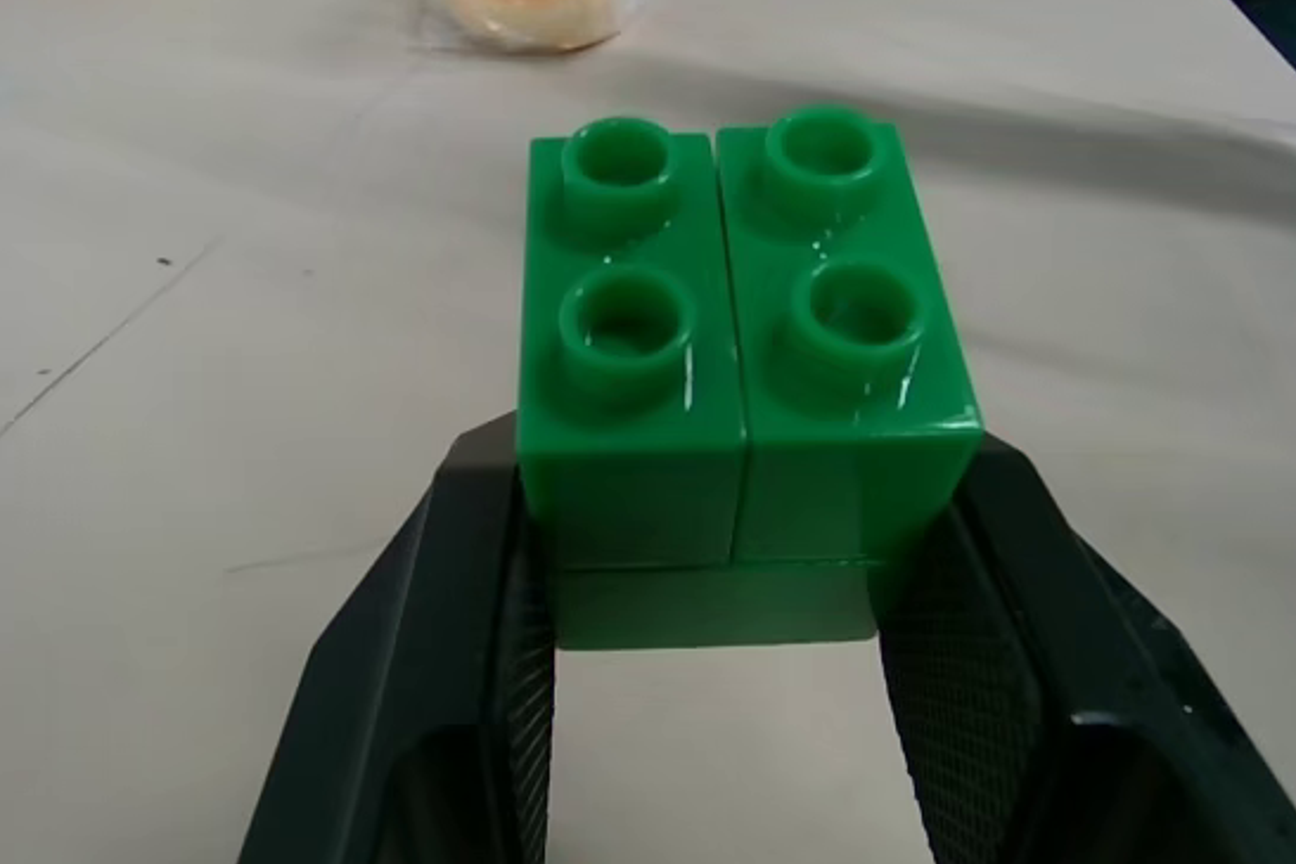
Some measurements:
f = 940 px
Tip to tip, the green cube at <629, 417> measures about four centimetres.
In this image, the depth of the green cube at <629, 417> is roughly seven centimetres.
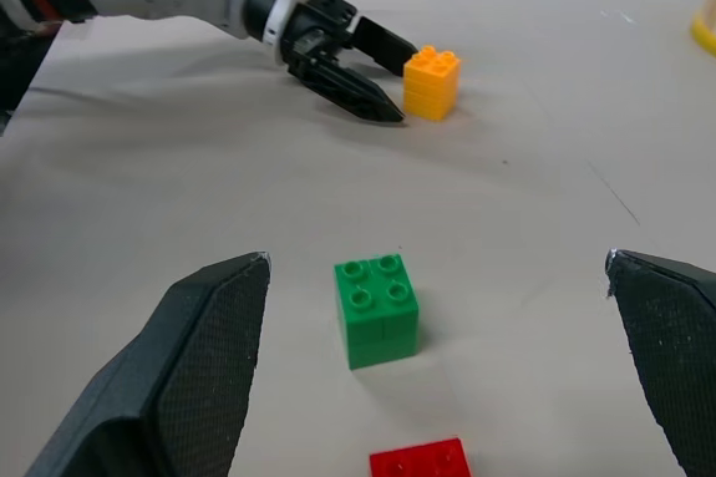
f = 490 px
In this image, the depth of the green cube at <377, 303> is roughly twenty-one centimetres.
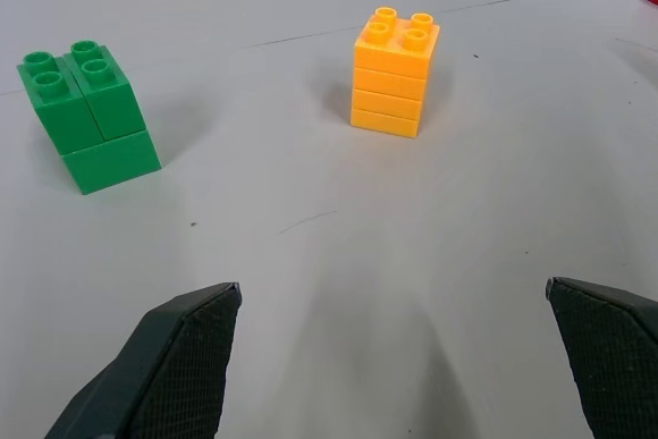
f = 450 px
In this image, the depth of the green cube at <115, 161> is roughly nineteen centimetres.
